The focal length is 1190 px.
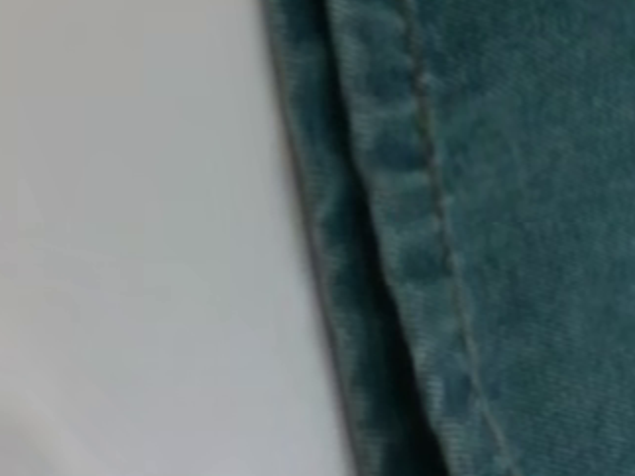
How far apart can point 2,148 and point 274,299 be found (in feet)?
0.146

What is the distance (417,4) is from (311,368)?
0.060m

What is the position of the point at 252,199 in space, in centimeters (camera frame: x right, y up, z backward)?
(-0.9, 0.5, -17.1)

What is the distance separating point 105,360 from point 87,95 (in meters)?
0.034

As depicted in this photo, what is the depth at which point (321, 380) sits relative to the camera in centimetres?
17.6

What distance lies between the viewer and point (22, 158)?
15.0 centimetres

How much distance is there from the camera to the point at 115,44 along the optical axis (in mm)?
159

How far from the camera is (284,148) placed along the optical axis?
0.575 ft

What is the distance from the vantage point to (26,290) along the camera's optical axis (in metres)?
0.149

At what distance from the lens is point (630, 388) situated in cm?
21.6

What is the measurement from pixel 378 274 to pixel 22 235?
0.183 ft

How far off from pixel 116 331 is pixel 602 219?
0.324 ft

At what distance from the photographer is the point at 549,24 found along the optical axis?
209mm

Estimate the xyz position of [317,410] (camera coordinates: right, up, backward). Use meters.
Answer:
(0.000, -0.025, -0.175)

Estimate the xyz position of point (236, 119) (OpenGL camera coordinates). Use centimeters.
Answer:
(-1.1, 1.7, -17.0)

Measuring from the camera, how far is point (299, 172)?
0.580ft

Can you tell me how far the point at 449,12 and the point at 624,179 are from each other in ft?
0.171

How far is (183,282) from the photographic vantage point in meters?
0.163

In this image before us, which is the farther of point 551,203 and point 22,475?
point 551,203
